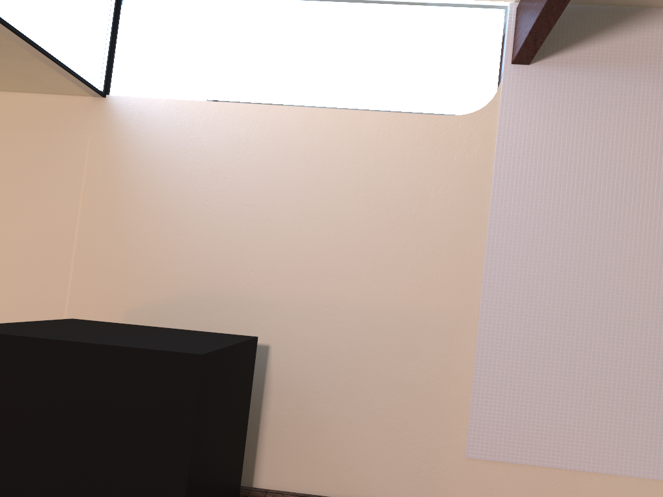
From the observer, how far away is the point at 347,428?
9.28ft

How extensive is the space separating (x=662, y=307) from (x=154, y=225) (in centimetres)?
252

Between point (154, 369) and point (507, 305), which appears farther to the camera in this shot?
point (507, 305)

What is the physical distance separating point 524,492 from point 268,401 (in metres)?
1.31

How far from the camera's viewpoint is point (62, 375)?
1.79m

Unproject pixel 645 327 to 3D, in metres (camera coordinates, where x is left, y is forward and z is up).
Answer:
(-1.49, 2.71, -0.26)

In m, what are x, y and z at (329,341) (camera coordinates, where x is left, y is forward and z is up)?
(0.01, 2.84, -0.35)

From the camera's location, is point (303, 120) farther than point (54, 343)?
Yes

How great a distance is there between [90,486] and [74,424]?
0.66 feet

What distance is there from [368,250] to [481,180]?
65 centimetres

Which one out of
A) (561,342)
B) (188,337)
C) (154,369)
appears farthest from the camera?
(561,342)

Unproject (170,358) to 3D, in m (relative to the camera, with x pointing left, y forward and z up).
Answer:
(0.50, 1.77, -0.27)

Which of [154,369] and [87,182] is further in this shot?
[87,182]

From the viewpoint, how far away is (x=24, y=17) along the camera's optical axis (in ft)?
7.93

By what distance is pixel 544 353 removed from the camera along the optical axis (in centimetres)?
275

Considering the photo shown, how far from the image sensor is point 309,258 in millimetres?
2868

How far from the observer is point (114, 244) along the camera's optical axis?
296cm

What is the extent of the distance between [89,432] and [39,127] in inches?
77.3

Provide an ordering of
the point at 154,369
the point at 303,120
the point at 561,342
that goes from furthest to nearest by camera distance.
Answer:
the point at 303,120
the point at 561,342
the point at 154,369

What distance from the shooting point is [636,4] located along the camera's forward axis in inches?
111

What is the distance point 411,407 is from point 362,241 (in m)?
0.85

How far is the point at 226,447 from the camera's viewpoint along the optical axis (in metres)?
2.21

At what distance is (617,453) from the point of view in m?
2.71
